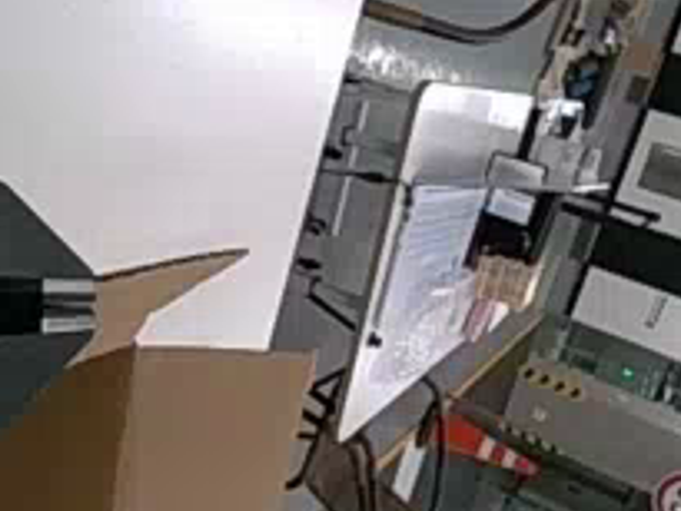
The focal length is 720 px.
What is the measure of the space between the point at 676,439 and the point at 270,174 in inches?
322.19

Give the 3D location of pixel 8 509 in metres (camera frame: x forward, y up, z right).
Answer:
(0.295, -0.105, -0.136)

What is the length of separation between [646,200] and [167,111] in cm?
1038.5

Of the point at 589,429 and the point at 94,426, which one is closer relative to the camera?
the point at 94,426

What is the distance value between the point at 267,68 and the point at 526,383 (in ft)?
26.900

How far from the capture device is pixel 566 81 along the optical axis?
505.9 centimetres

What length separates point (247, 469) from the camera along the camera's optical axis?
1.039 feet

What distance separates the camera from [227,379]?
29.1 centimetres

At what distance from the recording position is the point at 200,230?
1.551 ft

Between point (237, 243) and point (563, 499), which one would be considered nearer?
point (237, 243)

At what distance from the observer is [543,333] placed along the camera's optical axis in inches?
404.52

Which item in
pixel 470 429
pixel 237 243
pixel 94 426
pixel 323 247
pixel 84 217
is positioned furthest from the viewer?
pixel 470 429

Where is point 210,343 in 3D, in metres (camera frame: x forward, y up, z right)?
(0.527, -0.065, -0.093)

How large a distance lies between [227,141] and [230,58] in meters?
0.052

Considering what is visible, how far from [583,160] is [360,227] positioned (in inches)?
59.54

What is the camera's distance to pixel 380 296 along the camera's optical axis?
3.608 ft

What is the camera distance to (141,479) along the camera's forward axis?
274mm

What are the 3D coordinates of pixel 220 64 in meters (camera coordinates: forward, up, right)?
(0.432, 0.111, -0.069)

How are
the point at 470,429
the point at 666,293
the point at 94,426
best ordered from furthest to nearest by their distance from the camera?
the point at 666,293 → the point at 470,429 → the point at 94,426

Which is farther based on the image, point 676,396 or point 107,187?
point 676,396

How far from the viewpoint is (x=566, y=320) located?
34.583 feet

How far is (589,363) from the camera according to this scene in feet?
34.037

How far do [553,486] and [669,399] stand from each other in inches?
103.81
